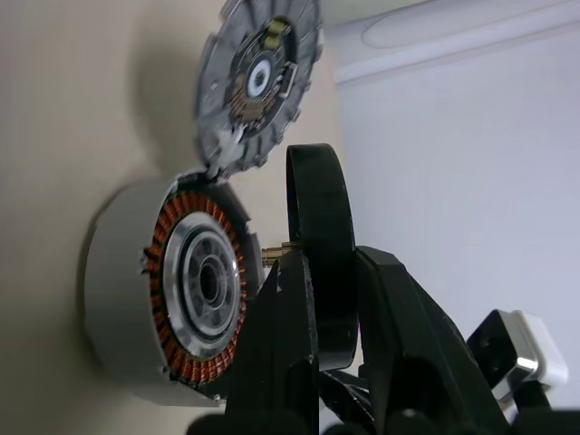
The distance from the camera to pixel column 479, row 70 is 0.829 m.
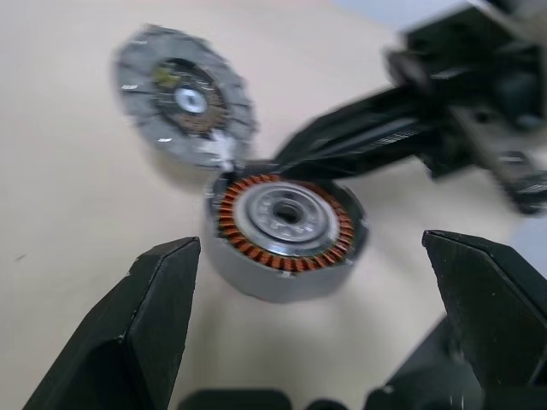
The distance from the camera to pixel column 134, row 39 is 0.177 m.
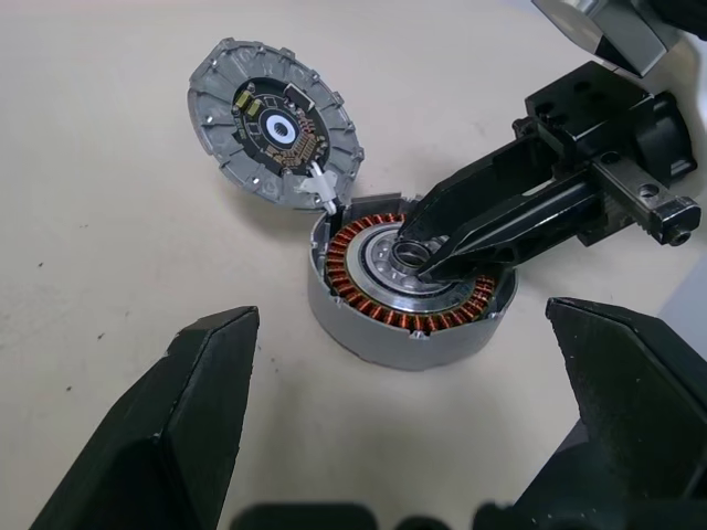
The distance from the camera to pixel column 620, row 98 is 0.147 m.
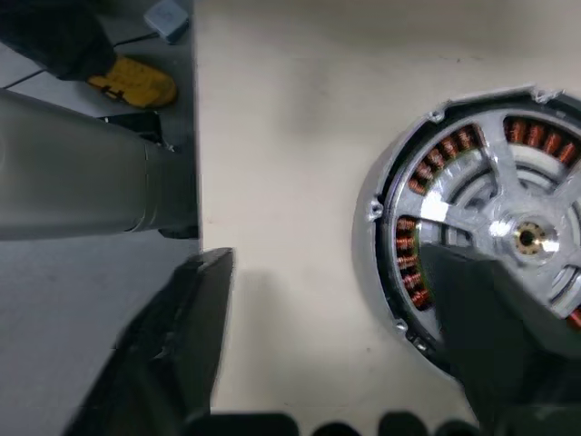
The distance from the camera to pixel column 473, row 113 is 0.111 m.
